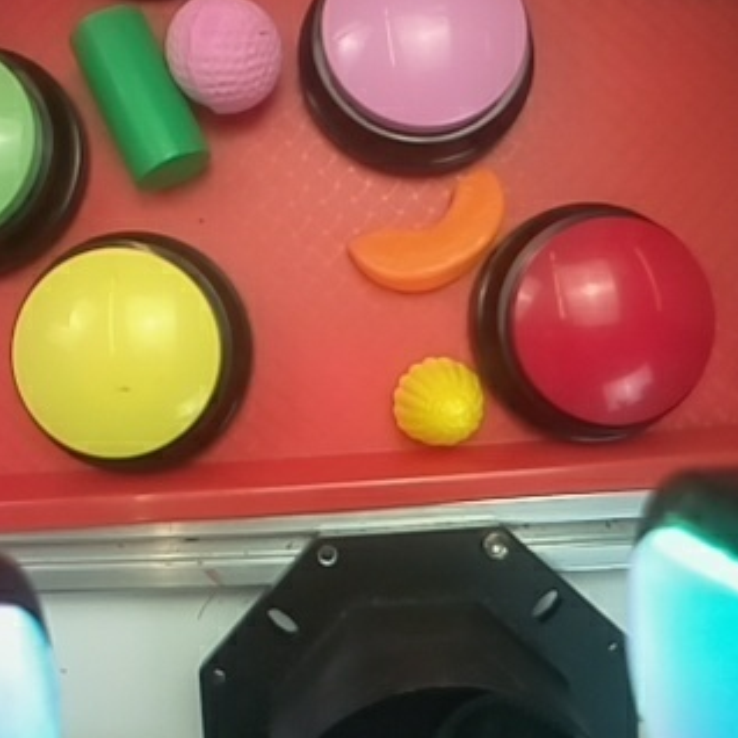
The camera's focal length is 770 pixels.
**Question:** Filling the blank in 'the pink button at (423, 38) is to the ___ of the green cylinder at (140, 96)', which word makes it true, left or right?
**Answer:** right

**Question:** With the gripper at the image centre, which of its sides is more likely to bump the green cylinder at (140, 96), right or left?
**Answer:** left

